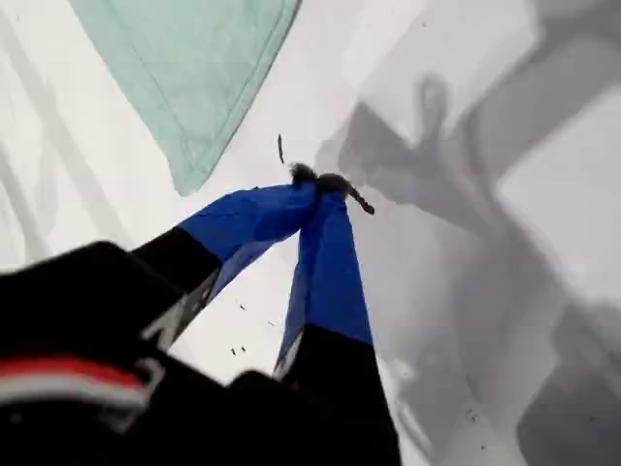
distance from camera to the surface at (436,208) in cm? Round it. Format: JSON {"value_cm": 14}
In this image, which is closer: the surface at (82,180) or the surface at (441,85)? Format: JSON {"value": "surface at (441,85)"}
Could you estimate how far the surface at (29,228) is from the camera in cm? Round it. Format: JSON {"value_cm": 42}
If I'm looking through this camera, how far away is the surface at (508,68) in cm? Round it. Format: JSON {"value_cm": 11}
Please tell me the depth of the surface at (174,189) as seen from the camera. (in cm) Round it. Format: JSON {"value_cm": 23}
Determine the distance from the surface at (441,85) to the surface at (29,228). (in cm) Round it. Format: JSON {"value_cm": 41}
